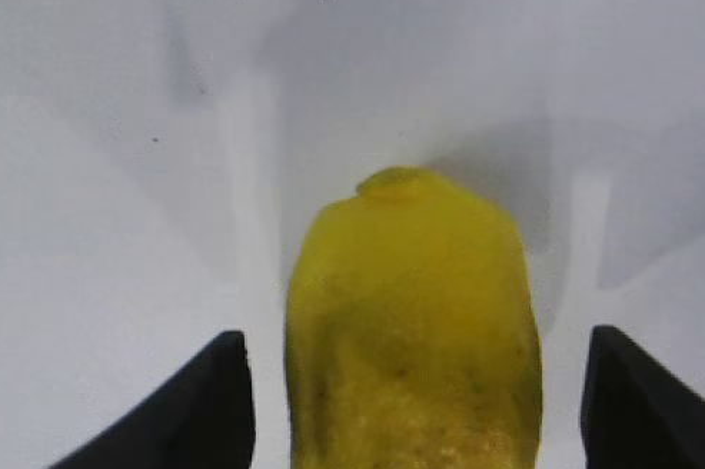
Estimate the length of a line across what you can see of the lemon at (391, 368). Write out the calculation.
Actual size ≈ 3.9 cm
Edges: (286, 368), (541, 368)
Size in pixels = 541 - 286 = 255 px
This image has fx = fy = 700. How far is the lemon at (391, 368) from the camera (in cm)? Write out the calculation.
Distance = focal length · actual size / size in pixels = 700 · 3.9 / 255 = 10.7 cm
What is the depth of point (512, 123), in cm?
13.1
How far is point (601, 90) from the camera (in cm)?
13.0
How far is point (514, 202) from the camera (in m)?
0.134
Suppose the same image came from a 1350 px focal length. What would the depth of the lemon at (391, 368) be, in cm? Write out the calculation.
Distance = focal length · actual size / size in pixels = 1350 · 3.9 / 255 = 20.6 cm
